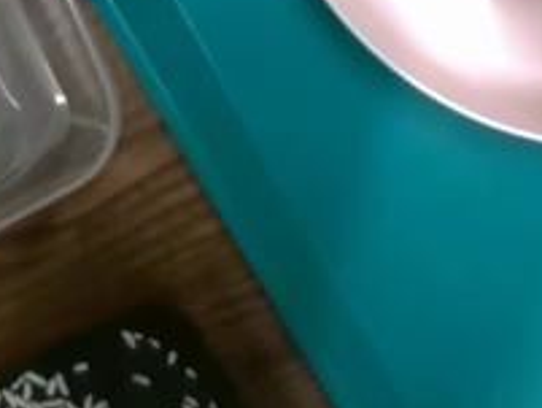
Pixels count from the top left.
The spot at x=448, y=287 appears at a camera distance of 24.9 cm.
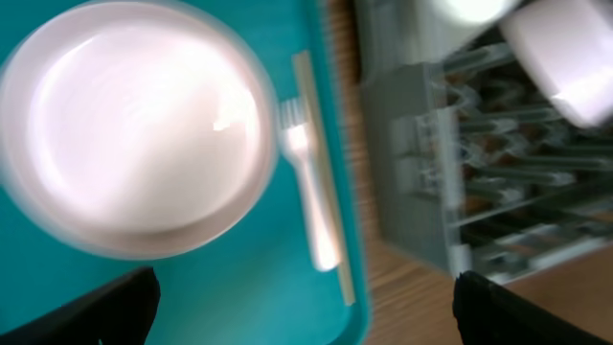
The spot at x=425, y=13 appears at a camera distance of 19.0 cm.
